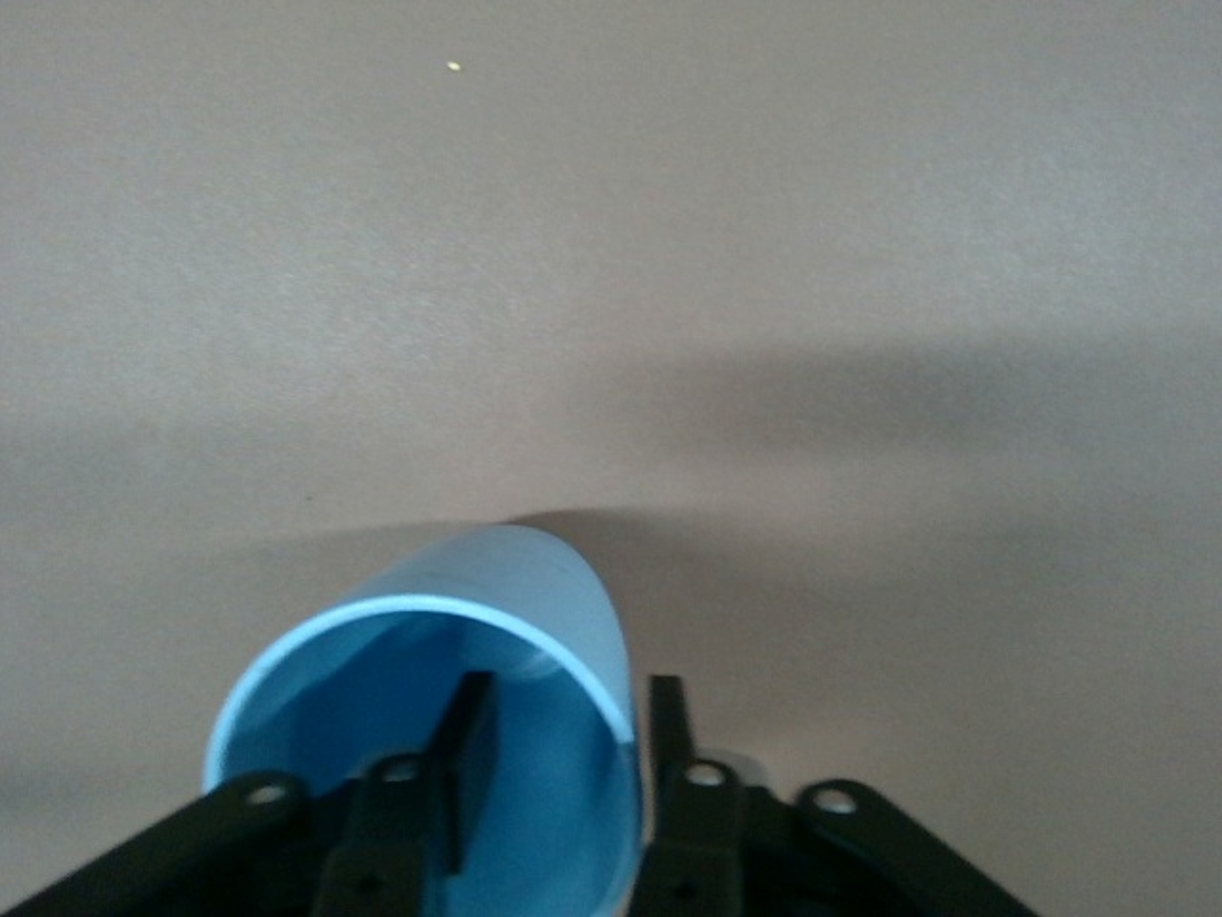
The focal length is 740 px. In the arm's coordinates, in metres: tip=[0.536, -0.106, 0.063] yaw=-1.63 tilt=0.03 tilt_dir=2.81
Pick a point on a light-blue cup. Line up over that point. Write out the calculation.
Light-blue cup: pixel (512, 608)
Going straight down, the gripper lands at: (586, 638)
Gap right in the image ≈ -0.008 m
Gap up in the image ≈ 0.040 m
Image right, in the arm's axes = (cos(yaw), sin(yaw)) = (cos(-1.63), sin(-1.63)) = (-0.059, -0.998)
Image up, in the arm's axes = (-sin(yaw), cos(yaw)) = (0.998, -0.059)
Move = gap right × image right + gap up × image up = -0.008 × (-0.059, -0.998) + 0.040 × (0.998, -0.059) = (0.040, 0.006) m
Target = tip + move = (0.536, -0.106) + (0.040, 0.006) = (0.576, -0.100) m
Distance to move = √(0.040² + 0.006²) = 0.040 m
Lined up before moving (within 0.02 m)? 0.040 ≥ 0.02, so no
